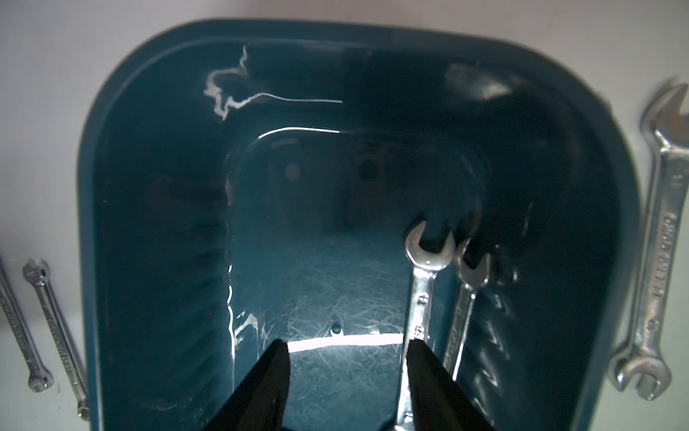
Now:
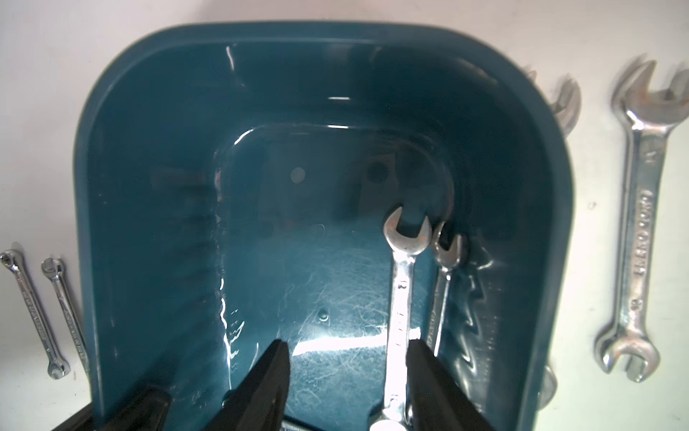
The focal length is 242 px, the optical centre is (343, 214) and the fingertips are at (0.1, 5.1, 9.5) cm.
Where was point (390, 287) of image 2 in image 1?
[409, 303]
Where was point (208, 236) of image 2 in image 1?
[217, 243]
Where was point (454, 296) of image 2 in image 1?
[477, 315]
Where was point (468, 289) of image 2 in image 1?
[493, 308]
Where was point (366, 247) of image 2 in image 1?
[384, 260]
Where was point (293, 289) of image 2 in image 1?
[306, 302]
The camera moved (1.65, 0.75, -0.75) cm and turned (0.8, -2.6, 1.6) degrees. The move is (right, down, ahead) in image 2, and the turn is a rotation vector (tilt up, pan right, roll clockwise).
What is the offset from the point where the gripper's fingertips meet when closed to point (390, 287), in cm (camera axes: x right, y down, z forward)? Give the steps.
Match in image 1: (409, 303)
Lens distortion: small
With the camera's turn undone = (409, 303) rotated by (-0.8, 2.6, -1.6) degrees = (424, 306)
Shift in x = 424 - 390 = 34 px
Pixels from centre = 424 - 343 = 81 px
Depth = (focal length × move right - pixels from centre × move ahead) / shift = (242 × 1.65 - 81 × (-0.75)) / 34 = (399.3 - (-60.75)) / 34 = 460.05 / 34 = 13.5 cm
Right of the camera ≈ 2.6 cm
Down from the camera ≈ 3.8 cm
Offset = (right, down, depth) - fingertips = (2.6, 3.8, 13.5) - (0.1, 5.1, 9.5) = (2.5, -1.3, 4.0) cm
Between the fingers? no
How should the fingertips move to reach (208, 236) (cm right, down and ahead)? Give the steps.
Match in image 1: (217, 243)
Lens distortion: small
With the camera's turn undone = (217, 243) rotated by (-0.8, 2.6, -1.6) degrees = (231, 249)
Shift in x = 231 - 208 = 23 px
Pixels from centre = 231 - 343 = -112 px
Depth = (focal length × move right - pixels from centre × move ahead) / shift = (242 × 1.65 - (-112) × (-0.75)) / 23 = (399.3 - 84) / 23 = 315.3 / 23 = 13.7 cm
Right of the camera = (x - centre x) × depth / focal length = (208 - 343) × 13.7 / 242 = -7.6 cm
Down from the camera = (y - centre y) × depth / focal length = (236 - 214) × 13.7 / 242 = 1.2 cm
Offset = (right, down, depth) - fingertips = (-7.6, 1.2, 13.7) - (0.1, 5.1, 9.5) = (-7.7, -3.9, 4.2) cm
Between the fingers? no
